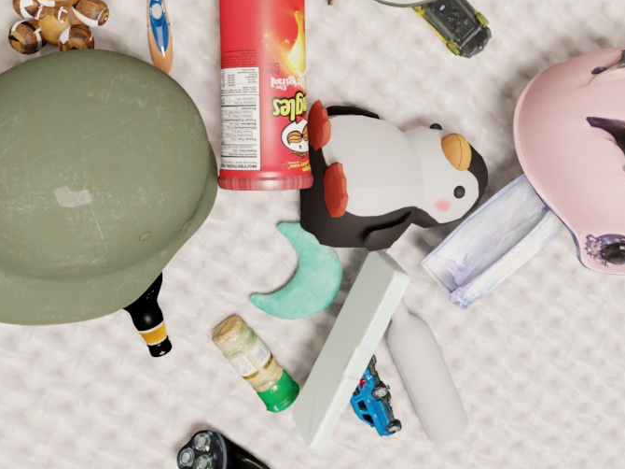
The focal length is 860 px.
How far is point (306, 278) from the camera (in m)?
0.88
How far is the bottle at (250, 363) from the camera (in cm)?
90.4
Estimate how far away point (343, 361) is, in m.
0.85
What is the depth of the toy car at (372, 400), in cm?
93.1
